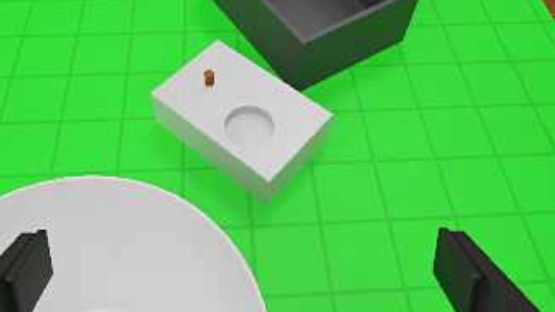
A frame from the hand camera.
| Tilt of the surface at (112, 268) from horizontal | 52 degrees |
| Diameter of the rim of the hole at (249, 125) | 23 mm |
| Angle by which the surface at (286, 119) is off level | 0 degrees |
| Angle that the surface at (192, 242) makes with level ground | 56 degrees |
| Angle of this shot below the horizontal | 58 degrees |
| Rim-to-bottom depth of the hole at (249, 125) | 6 mm |
